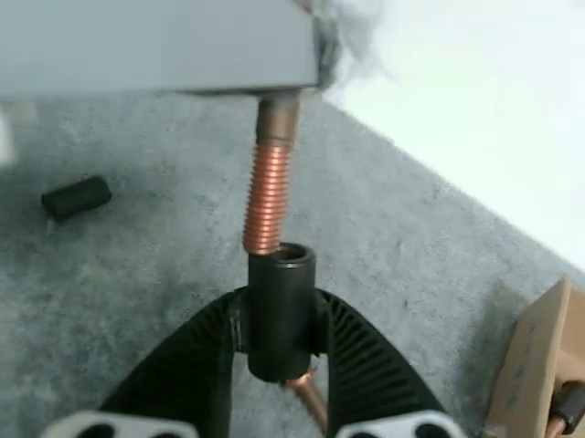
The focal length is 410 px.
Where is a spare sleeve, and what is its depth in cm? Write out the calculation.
Position in the image: (78, 197)
Opposite edges: (70, 184), (82, 212)
Apparent span = √((82 − 70)² + (212 − 184)²) = 30 px
Actual span ≈ 1.8 cm
Depth = focal length × actual span / apparent span = 410 × 1.8 / 30 = 24.6 cm
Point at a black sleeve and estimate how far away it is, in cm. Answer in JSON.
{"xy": [281, 306], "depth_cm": 11.2}
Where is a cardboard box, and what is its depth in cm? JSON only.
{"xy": [539, 366], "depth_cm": 22.6}
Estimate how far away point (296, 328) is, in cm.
11.5
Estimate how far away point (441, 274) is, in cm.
32.5
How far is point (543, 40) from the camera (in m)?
0.36
